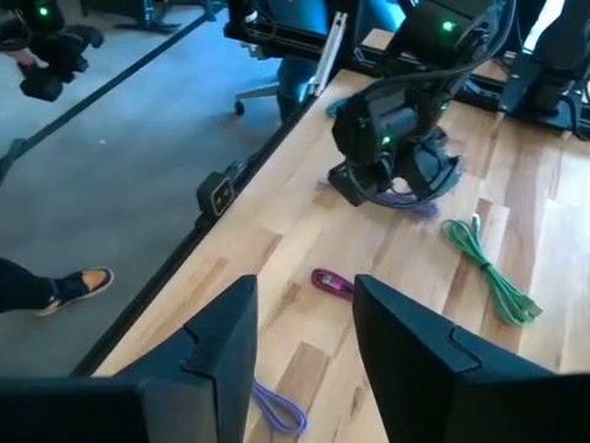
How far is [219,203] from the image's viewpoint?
552 mm

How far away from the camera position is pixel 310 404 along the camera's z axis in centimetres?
42.1

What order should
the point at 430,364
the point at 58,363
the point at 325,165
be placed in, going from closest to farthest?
the point at 430,364, the point at 325,165, the point at 58,363

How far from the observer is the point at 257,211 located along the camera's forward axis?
57.6 cm

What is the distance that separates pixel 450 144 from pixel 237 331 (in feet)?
2.218

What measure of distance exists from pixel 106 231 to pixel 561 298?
1487 mm

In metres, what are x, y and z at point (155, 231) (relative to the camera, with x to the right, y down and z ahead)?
(-0.552, 0.041, 1.542)

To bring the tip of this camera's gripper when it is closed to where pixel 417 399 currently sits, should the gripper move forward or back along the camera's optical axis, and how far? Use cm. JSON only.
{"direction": "back", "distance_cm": 3.9}

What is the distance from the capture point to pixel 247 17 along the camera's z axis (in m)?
0.843

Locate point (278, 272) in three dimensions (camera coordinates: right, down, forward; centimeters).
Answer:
(-2.2, 6.6, 51.6)

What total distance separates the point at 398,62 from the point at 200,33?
2.447 meters

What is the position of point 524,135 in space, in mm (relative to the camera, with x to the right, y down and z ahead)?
(389, -146, 697)

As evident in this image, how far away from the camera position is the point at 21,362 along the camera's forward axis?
4.004 feet

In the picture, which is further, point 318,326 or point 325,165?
point 325,165

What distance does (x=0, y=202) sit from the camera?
159.9 centimetres

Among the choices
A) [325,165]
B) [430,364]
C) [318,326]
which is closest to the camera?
[430,364]

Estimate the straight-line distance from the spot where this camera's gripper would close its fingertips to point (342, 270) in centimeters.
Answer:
41.8

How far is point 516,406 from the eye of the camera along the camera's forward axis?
1.85 inches

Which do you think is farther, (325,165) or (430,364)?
(325,165)

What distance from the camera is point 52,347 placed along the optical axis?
4.107 ft

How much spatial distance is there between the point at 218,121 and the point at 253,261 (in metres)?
1.584

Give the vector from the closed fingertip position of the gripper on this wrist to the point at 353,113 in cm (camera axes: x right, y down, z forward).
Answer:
(5.2, -12.4, 28.5)

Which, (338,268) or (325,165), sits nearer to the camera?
(338,268)

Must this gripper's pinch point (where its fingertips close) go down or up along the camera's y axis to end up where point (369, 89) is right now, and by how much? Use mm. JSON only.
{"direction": "up", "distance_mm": 150}

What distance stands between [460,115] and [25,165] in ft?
6.018

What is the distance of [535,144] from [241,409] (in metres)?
0.748

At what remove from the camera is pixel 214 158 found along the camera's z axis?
1.803 meters
